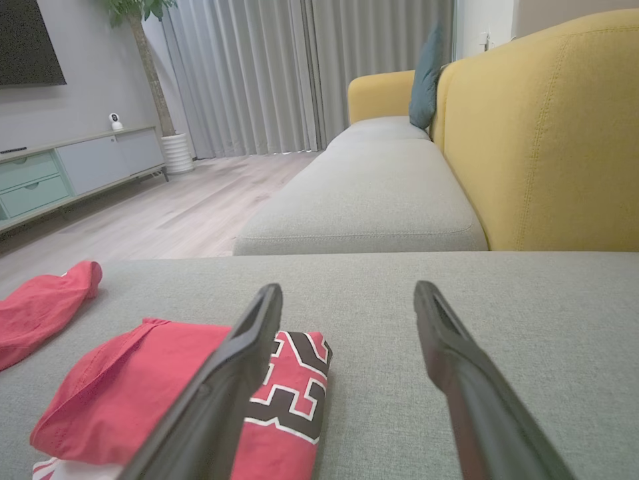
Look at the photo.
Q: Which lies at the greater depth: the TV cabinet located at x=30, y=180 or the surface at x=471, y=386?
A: TV cabinet located at x=30, y=180
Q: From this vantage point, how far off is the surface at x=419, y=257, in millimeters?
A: 473
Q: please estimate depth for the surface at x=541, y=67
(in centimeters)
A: 49.3
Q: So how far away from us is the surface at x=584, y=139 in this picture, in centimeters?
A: 46.7
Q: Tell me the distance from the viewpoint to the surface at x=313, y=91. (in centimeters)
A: 365.7
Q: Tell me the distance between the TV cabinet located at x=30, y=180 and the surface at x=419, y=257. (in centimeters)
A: 249.2
